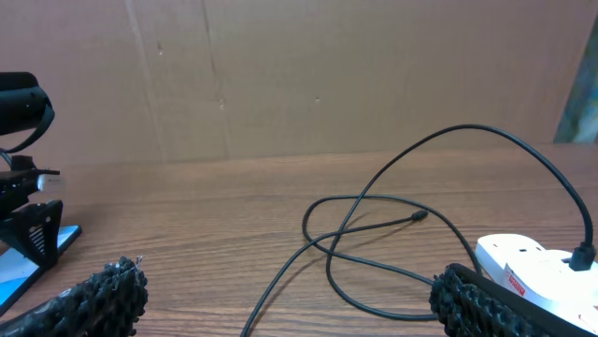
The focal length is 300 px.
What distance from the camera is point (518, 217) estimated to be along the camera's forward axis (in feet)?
1.270

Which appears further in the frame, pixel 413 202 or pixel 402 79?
pixel 402 79

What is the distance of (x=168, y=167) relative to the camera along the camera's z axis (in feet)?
2.041

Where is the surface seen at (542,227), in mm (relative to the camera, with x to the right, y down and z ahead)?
(301, 74, 367)

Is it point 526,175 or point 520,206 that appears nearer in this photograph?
point 520,206

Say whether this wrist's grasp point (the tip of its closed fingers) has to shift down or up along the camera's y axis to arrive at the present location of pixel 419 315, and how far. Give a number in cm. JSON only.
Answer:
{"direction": "down", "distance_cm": 10.0}

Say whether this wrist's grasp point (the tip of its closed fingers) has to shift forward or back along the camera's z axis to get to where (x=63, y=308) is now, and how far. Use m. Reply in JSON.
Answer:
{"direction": "back", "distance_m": 0.031}

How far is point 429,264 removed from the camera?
33.0cm

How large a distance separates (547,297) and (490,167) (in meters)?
0.326

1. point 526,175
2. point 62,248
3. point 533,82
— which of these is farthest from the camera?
point 533,82

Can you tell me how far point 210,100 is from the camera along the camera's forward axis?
1.931 ft

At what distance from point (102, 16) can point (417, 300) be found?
66.2 centimetres

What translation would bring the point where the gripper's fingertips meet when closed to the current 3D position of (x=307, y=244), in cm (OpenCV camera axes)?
(1.4, 5.9, 27.1)

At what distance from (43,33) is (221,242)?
0.535 meters

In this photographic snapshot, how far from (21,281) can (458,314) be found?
1.495ft

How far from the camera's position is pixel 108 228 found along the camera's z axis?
1.456 ft

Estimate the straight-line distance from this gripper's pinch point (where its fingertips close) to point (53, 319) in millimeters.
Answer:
60

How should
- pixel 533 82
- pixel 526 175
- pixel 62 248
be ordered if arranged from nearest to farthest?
pixel 62 248
pixel 526 175
pixel 533 82

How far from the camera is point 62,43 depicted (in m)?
0.564

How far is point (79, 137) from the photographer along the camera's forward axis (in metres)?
0.641

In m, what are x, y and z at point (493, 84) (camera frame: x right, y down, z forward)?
(0.353, -0.147, 0.537)

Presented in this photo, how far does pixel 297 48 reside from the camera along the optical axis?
53.8 centimetres

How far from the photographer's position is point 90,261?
383mm

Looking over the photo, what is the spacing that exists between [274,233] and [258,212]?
2.33 inches

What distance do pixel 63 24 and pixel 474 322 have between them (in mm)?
732

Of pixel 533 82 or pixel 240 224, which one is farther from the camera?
pixel 533 82

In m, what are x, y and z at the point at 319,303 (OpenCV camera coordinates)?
(0.022, 0.134, 0.298)
